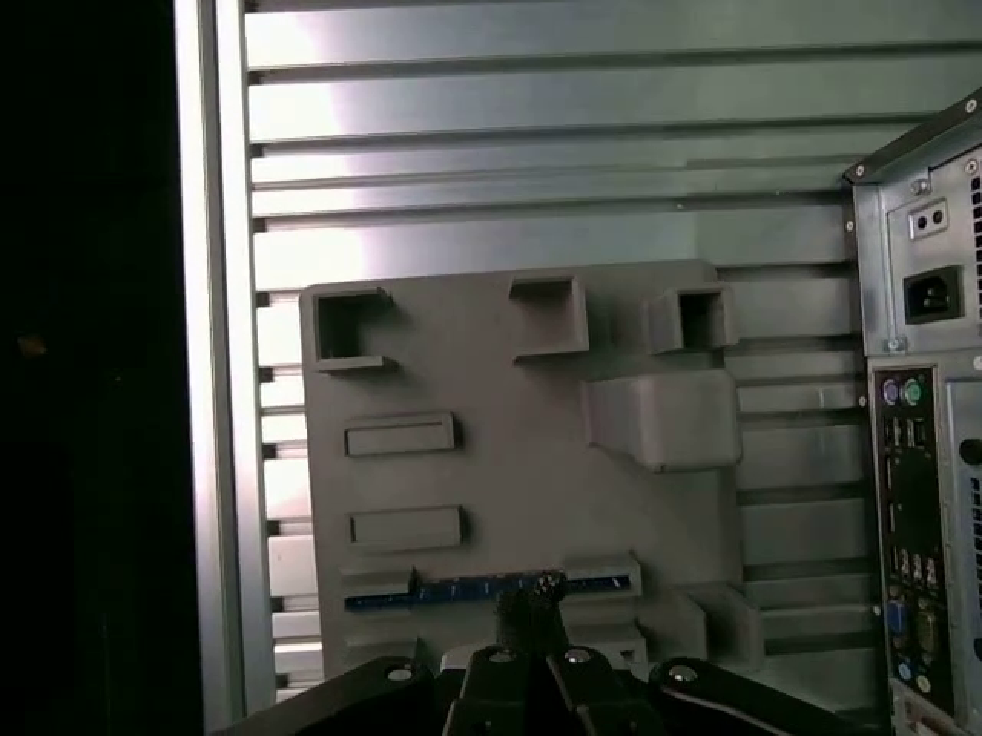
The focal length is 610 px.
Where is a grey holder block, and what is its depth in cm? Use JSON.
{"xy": [669, 420], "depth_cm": 17.4}
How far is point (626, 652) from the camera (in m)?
0.291
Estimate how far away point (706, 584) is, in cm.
30.9
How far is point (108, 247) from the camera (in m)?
1.093
